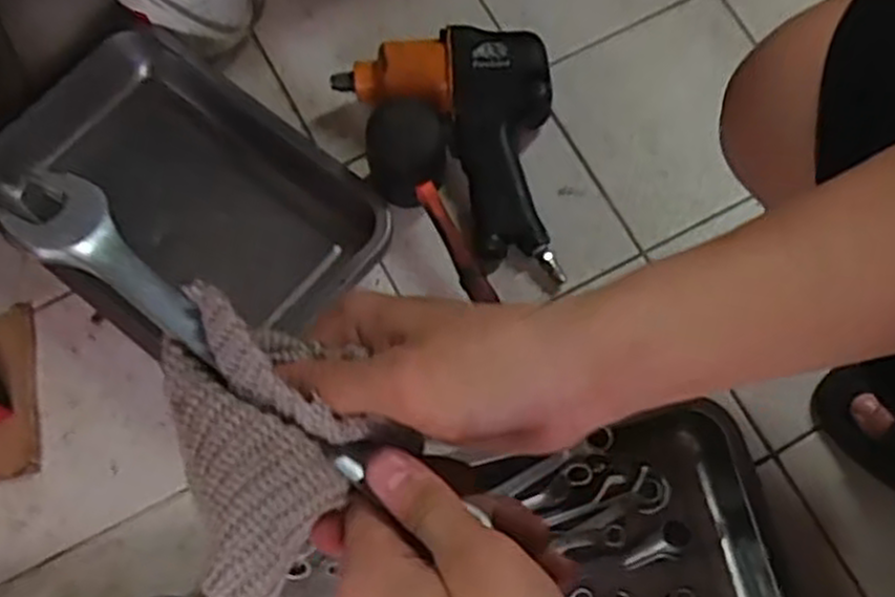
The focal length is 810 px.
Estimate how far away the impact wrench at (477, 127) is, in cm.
68.5
